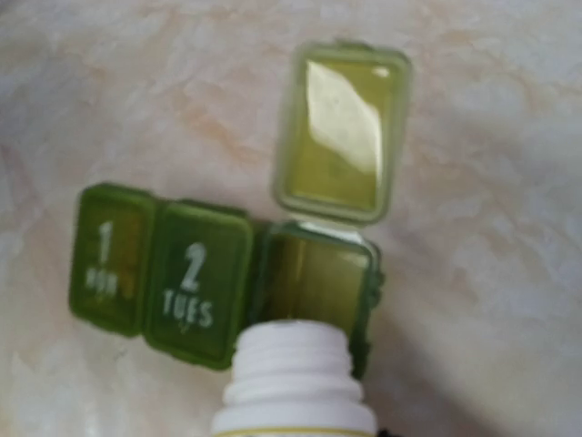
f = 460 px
how far is it the surface at (x=319, y=317) to the surface at (x=151, y=44)
Options: 11.0 cm | 19.1 cm
19.1 cm
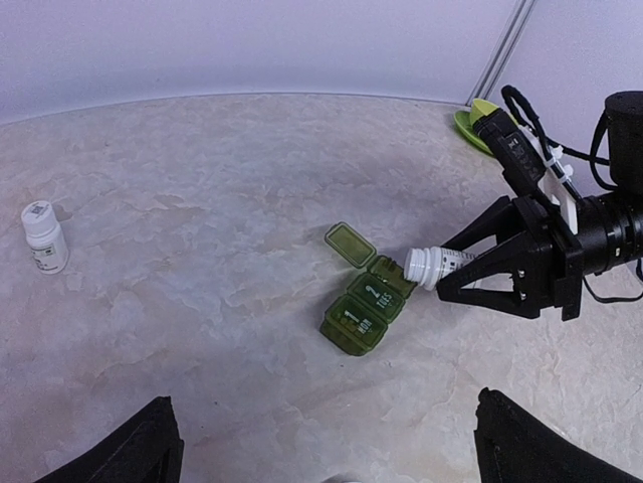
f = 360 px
how far is it the surface at (x=185, y=422) to the surface at (x=250, y=89)
Options: 77.9 cm | 47.1 cm
47.1 cm
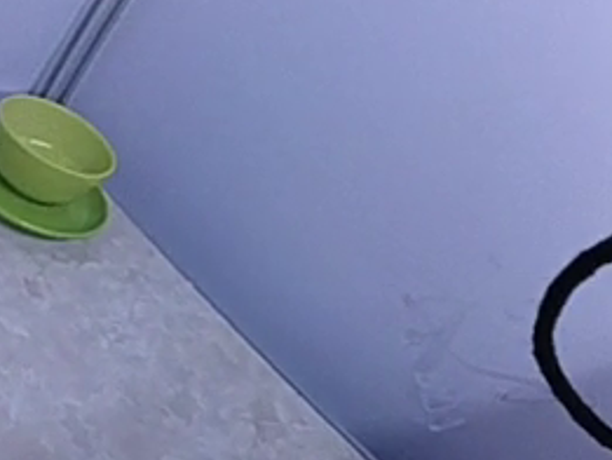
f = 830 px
how far is it the surface at (x=374, y=310) to the surface at (x=245, y=95)
Options: 16.8 cm | 24.4 cm
24.4 cm
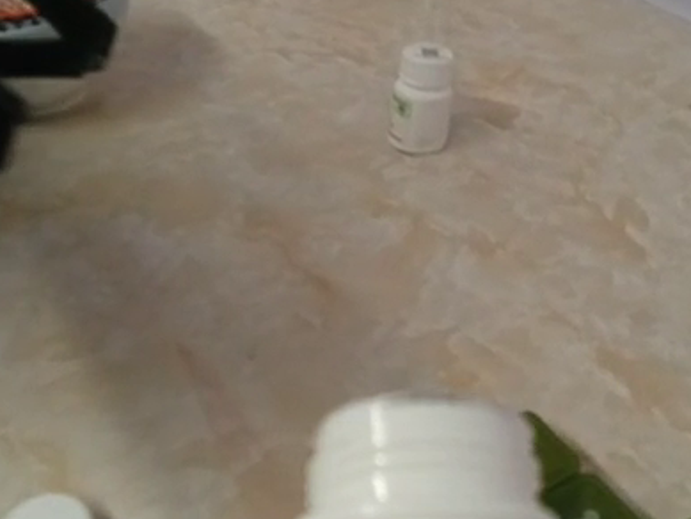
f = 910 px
how far is it the surface at (x=563, y=411) to the surface at (x=70, y=100)
Options: 48.3 cm | 33.1 cm | 22.7 cm
33.1 cm
